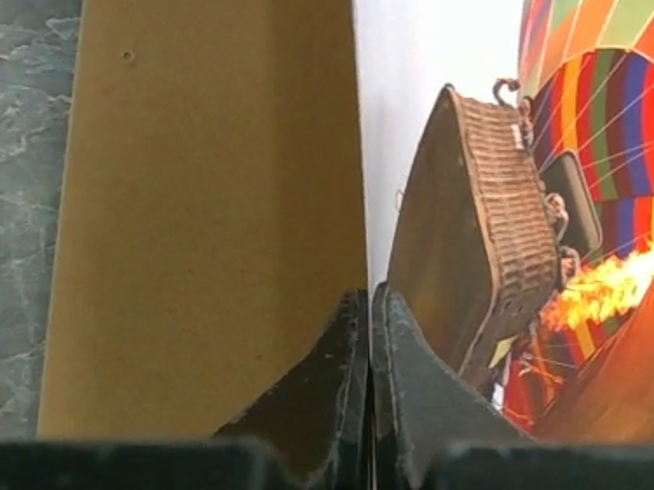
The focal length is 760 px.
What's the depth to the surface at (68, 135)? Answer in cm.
Approx. 21.1 centimetres
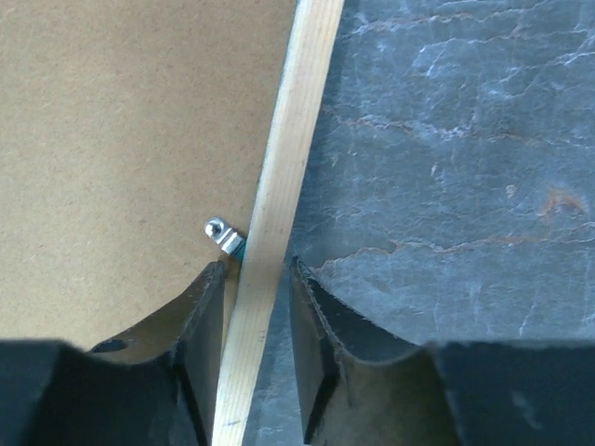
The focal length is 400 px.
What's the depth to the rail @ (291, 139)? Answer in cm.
Approx. 14.6 centimetres
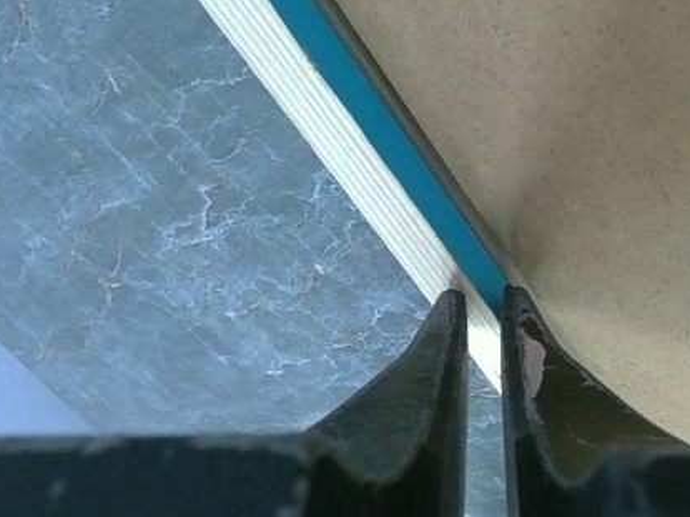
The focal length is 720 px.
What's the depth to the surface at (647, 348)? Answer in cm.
Approx. 14.9 centimetres
